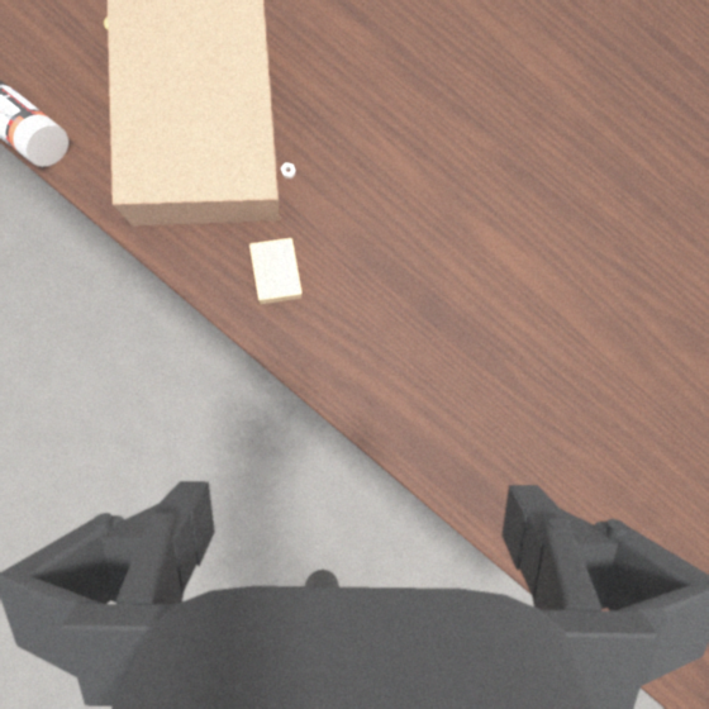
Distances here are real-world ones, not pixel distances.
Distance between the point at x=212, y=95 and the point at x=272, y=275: 18.7 centimetres
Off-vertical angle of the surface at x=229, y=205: 2°
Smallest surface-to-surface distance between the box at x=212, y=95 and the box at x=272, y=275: 2.9 centimetres
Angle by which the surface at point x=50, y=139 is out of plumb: 0°
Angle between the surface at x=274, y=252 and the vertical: 90°
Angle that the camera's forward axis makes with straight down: 10°
